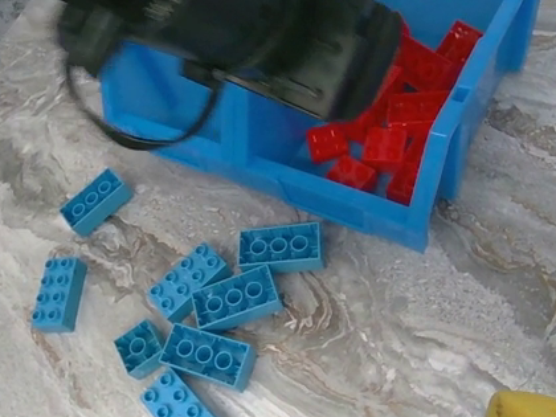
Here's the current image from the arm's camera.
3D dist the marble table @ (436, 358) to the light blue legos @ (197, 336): 7 inches
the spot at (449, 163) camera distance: 14 inches
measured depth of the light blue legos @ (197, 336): 15 inches
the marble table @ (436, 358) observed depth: 14 inches
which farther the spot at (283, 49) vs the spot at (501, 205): The spot at (501, 205)
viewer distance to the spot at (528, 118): 17 inches
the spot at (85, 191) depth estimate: 19 inches
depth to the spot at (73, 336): 17 inches
